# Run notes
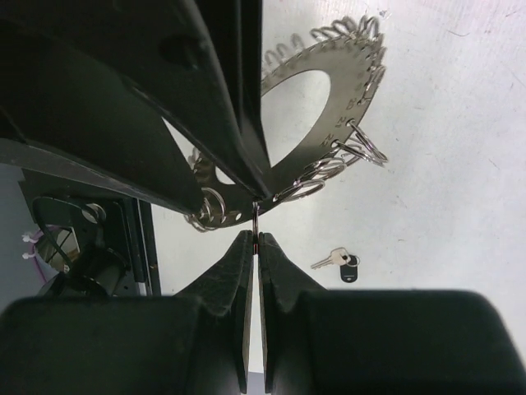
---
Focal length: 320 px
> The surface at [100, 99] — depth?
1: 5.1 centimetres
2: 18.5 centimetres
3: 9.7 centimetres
3
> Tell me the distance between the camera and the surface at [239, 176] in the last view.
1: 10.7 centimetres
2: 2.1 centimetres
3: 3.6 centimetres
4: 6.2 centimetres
1
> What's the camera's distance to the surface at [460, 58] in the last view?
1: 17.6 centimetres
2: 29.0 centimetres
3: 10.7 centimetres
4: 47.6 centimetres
2
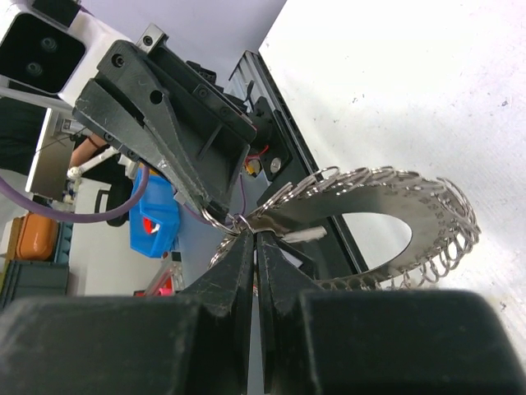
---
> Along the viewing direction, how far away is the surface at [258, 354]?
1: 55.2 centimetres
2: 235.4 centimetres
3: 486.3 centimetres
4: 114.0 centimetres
1
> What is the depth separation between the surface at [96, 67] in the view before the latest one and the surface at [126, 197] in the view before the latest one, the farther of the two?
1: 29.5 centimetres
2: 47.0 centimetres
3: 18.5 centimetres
1
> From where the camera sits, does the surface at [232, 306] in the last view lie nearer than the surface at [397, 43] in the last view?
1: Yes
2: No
1
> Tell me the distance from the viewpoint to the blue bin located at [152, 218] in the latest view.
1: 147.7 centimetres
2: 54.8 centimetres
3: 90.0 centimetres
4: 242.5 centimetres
3
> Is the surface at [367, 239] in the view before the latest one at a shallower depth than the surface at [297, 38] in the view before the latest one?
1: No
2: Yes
1
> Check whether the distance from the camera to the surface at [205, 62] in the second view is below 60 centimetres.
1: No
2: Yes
1
